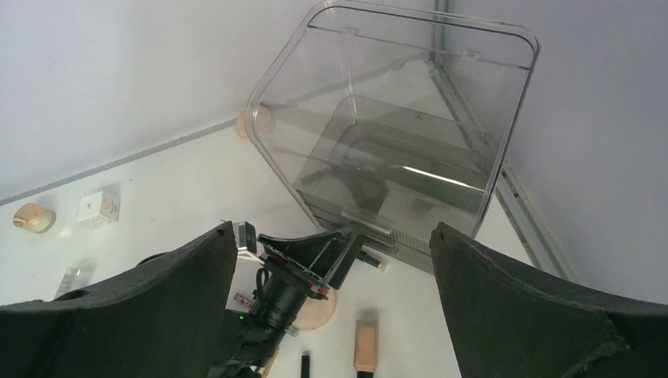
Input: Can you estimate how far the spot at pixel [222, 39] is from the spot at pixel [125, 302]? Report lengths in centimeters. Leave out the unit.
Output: 65.4
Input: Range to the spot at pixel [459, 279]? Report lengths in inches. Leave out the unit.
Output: 4.5
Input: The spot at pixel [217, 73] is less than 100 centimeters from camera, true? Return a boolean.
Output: true
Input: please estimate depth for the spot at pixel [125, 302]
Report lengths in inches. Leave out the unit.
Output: 2.7
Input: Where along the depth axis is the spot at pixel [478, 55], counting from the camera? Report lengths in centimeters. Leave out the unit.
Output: 32.0
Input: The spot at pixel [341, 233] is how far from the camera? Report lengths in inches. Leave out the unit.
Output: 16.5
